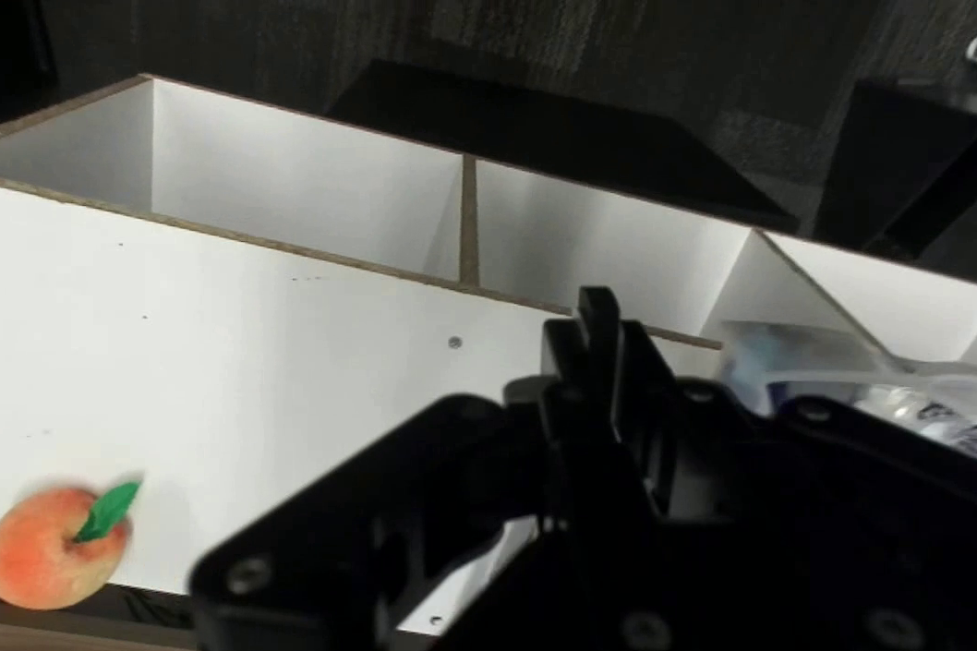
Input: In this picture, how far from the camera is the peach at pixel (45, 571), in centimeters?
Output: Roughly 40.0 centimeters.
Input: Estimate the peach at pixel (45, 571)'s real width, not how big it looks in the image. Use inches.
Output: Best guess: 2.8 inches.
